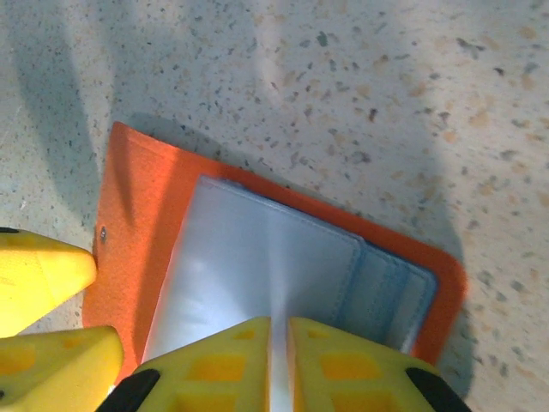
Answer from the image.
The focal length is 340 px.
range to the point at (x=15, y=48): 237 mm
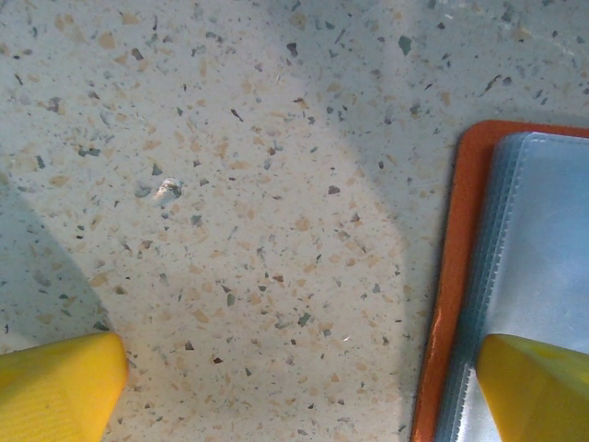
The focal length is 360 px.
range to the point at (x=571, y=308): 95 mm
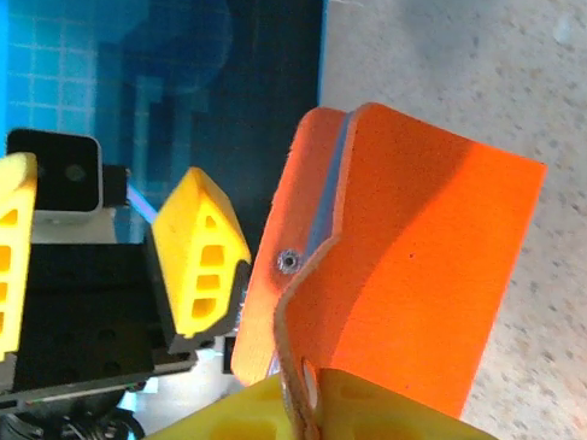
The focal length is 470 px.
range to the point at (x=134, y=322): 202 mm
